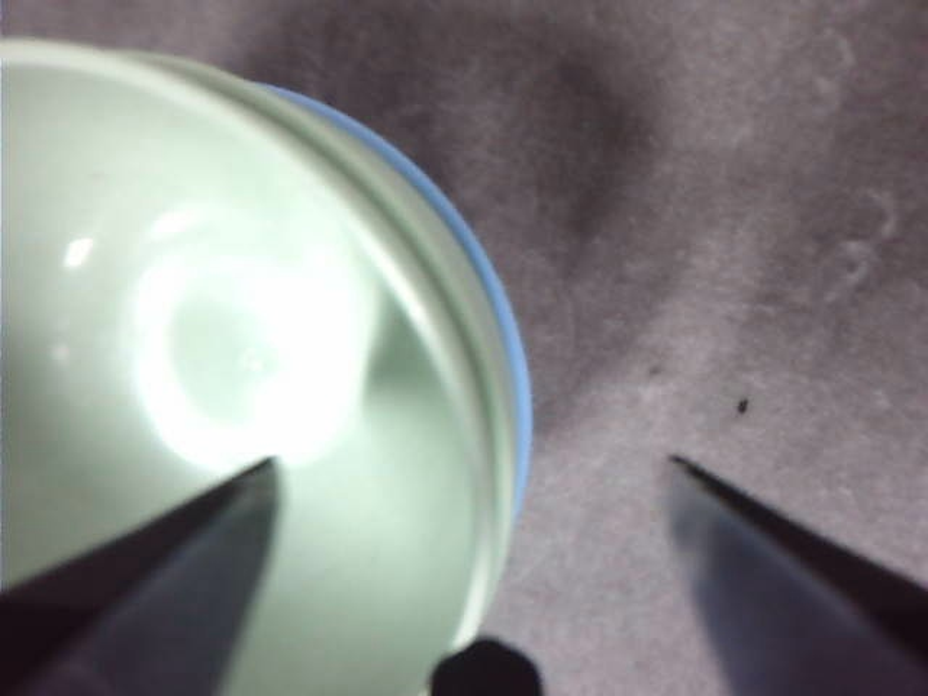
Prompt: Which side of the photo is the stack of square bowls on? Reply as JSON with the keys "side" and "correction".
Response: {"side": "left", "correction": "The stacked bowls are round, not square."}

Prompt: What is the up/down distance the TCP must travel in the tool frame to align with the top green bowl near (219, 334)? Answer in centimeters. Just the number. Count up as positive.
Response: 1.4

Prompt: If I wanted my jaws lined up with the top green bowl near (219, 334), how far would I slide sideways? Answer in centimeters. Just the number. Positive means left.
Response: 6.6

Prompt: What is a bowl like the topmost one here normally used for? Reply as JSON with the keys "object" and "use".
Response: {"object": "bowl", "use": "holding food"}

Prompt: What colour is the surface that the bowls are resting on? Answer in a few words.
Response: Greyish purple

